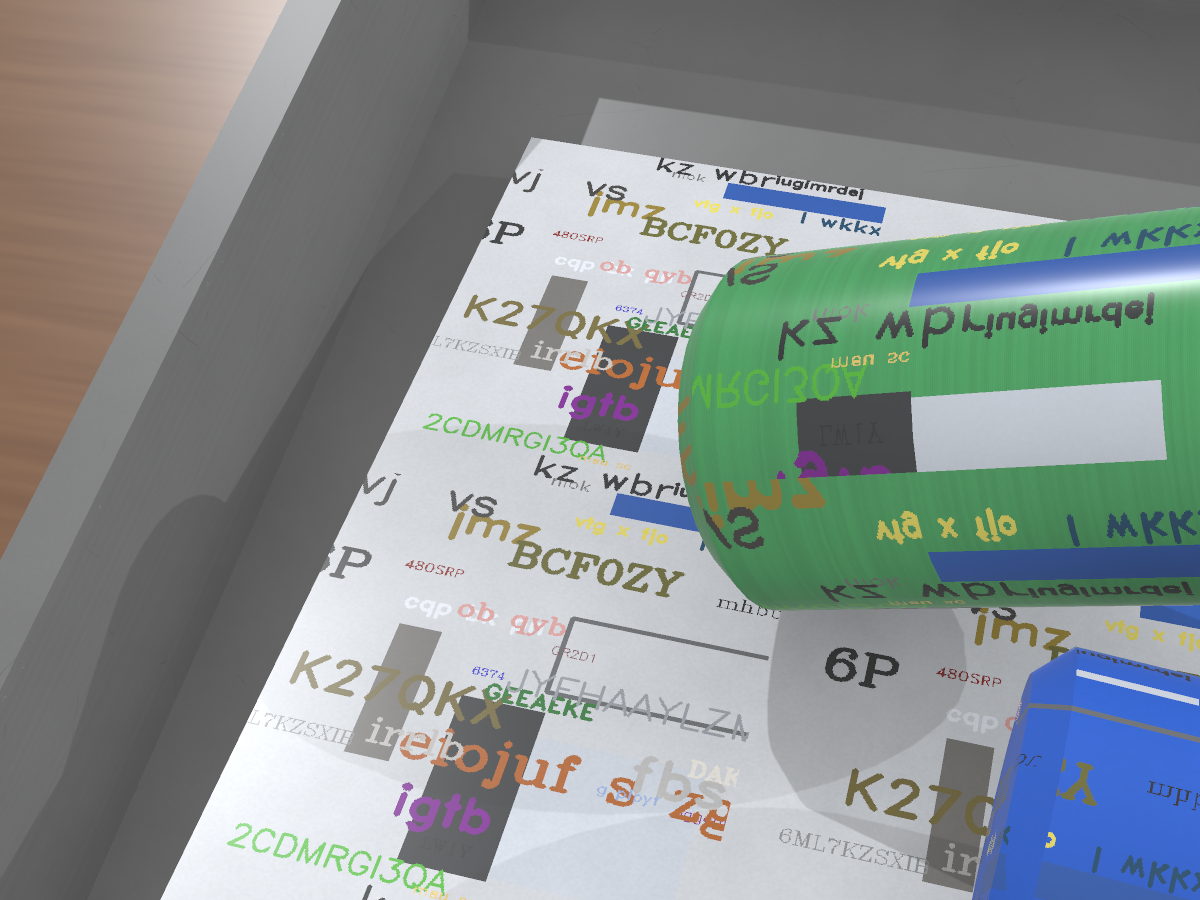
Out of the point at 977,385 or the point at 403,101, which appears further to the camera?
the point at 403,101

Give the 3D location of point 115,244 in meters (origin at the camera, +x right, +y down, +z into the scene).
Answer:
(-0.136, -0.058, 0.527)

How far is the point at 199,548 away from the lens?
443 mm

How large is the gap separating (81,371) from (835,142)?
0.699 feet

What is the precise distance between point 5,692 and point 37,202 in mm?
209

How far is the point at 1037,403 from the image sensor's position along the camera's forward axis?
1.053 ft

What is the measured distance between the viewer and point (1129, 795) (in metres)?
0.28

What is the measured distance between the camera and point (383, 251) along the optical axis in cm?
51.0

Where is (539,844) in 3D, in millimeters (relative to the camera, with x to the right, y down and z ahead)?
(-12, 75, 357)

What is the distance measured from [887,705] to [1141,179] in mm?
187

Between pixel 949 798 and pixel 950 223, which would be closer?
pixel 949 798

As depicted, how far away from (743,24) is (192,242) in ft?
0.62

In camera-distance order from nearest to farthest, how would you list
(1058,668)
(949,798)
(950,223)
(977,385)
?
(1058,668) < (977,385) < (949,798) < (950,223)

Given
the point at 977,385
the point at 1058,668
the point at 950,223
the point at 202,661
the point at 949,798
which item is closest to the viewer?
the point at 1058,668

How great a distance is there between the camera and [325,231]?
1.567 feet

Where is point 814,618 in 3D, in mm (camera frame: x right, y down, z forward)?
(45, 35, 394)

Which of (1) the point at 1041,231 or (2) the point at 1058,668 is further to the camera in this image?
(1) the point at 1041,231

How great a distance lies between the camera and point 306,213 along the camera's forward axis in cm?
46.5

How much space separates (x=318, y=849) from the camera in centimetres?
35.7

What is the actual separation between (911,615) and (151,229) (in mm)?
253

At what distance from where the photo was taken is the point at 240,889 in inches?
13.81

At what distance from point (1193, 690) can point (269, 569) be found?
0.24 meters

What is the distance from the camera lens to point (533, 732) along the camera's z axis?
37.5 centimetres
